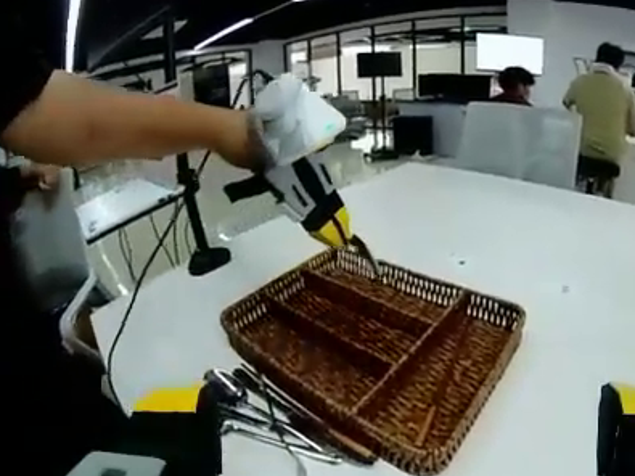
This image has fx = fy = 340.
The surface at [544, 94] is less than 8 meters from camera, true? yes
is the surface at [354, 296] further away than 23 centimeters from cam yes
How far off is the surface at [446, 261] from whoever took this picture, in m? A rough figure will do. ~0.60 meters
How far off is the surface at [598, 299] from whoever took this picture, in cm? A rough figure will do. ~41 centimeters
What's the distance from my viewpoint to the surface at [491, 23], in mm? ~4512 millimeters
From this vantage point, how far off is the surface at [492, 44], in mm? ~2512 millimeters
